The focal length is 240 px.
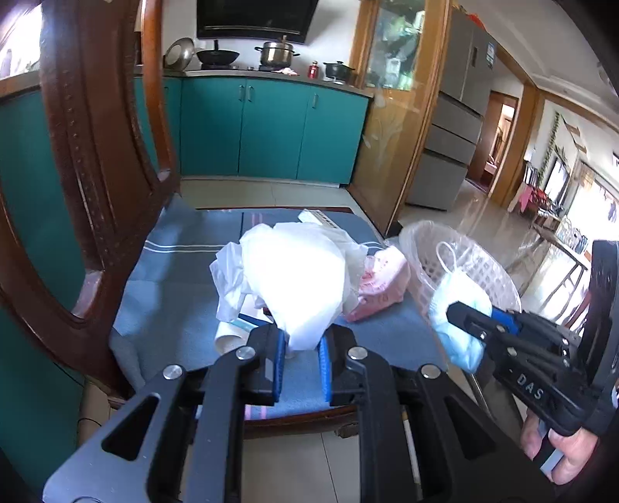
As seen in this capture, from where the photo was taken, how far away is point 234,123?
136.0 centimetres

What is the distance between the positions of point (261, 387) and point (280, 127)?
5.312ft

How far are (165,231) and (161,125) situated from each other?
0.655 feet

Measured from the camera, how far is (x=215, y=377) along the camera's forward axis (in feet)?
0.202

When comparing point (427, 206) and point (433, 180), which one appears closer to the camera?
point (433, 180)

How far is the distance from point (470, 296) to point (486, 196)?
4.359 m

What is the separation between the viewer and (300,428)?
225 millimetres

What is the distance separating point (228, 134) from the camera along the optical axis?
4.574 ft

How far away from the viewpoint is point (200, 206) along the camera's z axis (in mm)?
1291

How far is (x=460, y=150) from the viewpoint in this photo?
152.5cm

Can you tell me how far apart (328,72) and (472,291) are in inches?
80.11

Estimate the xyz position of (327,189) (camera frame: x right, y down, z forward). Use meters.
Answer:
(0.212, -0.456, 1.757)

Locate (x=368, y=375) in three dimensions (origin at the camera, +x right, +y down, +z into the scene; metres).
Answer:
(0.021, 0.039, 0.065)

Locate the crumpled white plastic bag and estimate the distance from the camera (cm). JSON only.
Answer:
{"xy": [298, 278], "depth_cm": 9.8}

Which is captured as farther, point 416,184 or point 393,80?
point 416,184

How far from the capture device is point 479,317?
4.97 inches

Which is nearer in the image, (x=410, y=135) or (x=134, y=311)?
(x=134, y=311)

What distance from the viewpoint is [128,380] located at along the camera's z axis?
15.8cm
